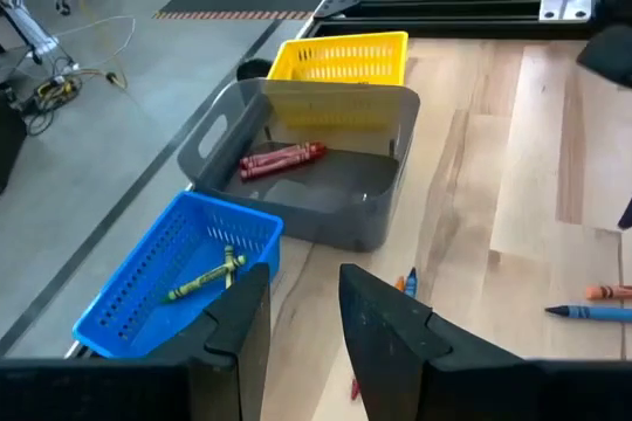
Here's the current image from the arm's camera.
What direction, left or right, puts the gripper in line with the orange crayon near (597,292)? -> right
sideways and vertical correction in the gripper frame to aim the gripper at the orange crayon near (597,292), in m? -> right by 0.222 m / down by 0.089 m
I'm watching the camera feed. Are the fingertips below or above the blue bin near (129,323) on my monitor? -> above
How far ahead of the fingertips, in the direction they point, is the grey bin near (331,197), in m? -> 0.268 m
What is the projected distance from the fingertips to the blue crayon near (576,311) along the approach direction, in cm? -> 12.8 cm
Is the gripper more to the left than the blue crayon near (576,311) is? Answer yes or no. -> yes
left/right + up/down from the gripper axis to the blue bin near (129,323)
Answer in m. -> left by 0.133 m / down by 0.144 m
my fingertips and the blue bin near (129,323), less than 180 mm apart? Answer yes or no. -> no
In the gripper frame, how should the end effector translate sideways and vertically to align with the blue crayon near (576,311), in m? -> right by 0.203 m / down by 0.099 m
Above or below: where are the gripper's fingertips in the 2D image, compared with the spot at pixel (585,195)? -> below
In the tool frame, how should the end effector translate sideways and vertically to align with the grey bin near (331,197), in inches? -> right by 1.9 in / down by 2.3 in
